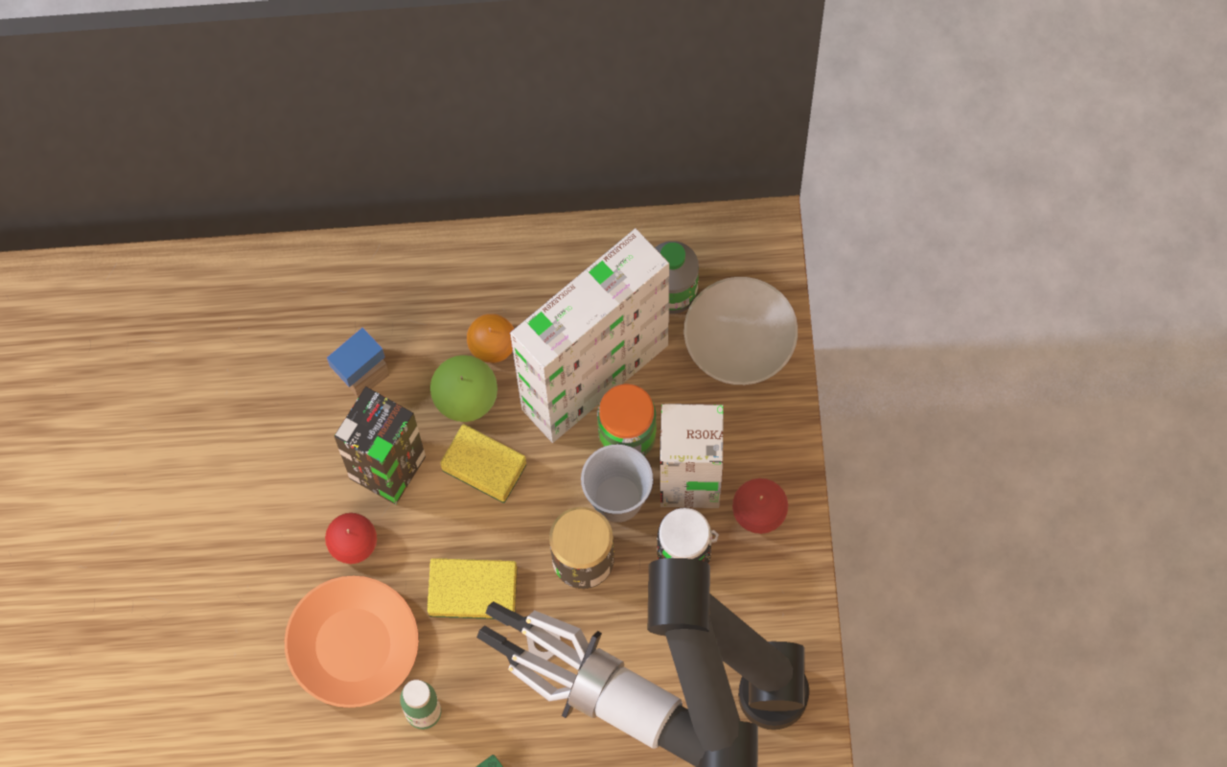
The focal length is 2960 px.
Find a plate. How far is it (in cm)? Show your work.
Location: (351, 641)
Edges: (285, 641), (417, 641)
Size in the image = 417 - 285 = 132 px
Physical size ≈ 15.6 cm
Depth = focal length × physical size / size in the image = 2960 × 15.6 / 132 = 349.8 cm
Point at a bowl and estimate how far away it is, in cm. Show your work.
Location: (740, 331)
Edges: (684, 330), (797, 330)
Size in the image = 797 - 684 = 113 px
Physical size ≈ 13.6 cm
Depth = focal length × physical size / size in the image = 2960 × 13.6 / 113 = 356.2 cm
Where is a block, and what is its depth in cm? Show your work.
Location: (356, 357)
Edges: (337, 373), (374, 341)
Size in the image = √((374 - 337)² + (373 - 341)²) = 49 px
Physical size ≈ 5.8 cm
Depth = focal length × physical size / size in the image = 2960 × 5.8 / 49 = 350.4 cm
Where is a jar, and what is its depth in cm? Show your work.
Location: (627, 418)
Edges: (626, 384), (626, 445)
Size in the image = 445 - 384 = 61 px
Physical size ≈ 7.1 cm
Depth = focal length × physical size / size in the image = 2960 × 7.1 / 61 = 344.5 cm
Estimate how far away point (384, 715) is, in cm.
348.3
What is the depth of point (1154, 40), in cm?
461.2
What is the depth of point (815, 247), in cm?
451.8
